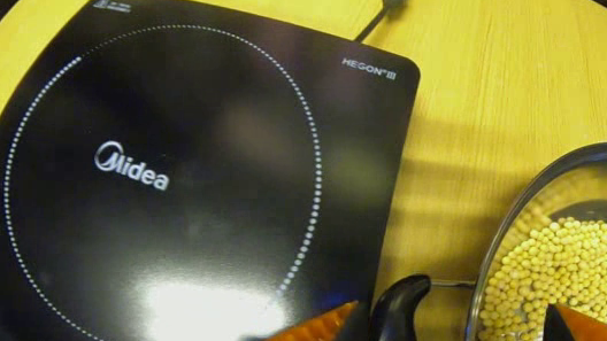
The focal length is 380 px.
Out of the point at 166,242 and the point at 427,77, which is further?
the point at 427,77

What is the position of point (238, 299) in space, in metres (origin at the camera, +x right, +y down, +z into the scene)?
(-0.035, 0.065, 0.161)

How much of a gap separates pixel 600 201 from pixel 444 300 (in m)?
0.145

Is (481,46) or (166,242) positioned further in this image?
(481,46)

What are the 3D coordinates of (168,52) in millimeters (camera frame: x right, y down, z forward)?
(-95, -80, 217)

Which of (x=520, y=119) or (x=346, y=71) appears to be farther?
(x=520, y=119)

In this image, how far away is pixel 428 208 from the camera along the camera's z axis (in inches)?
9.86

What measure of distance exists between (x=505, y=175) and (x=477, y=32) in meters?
0.182

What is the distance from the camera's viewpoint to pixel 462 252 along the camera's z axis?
235 mm

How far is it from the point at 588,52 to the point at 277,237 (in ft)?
1.391

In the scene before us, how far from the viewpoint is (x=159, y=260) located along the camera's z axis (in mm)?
168

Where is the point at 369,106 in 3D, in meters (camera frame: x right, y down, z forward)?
(0.037, -0.042, 0.206)

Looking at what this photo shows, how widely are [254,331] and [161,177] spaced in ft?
0.311

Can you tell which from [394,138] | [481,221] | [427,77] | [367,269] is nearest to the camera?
[367,269]

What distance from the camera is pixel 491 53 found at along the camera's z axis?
12.27 inches

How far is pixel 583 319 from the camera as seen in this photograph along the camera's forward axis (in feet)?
0.328

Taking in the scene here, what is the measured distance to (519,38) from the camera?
322 mm

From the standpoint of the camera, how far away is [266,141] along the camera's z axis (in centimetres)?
19.6

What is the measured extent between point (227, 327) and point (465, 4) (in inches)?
15.77

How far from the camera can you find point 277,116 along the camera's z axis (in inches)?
7.97

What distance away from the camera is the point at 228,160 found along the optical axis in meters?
0.192

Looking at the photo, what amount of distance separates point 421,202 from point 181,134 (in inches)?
6.70

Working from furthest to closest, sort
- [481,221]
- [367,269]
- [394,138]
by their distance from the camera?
[481,221] → [394,138] → [367,269]
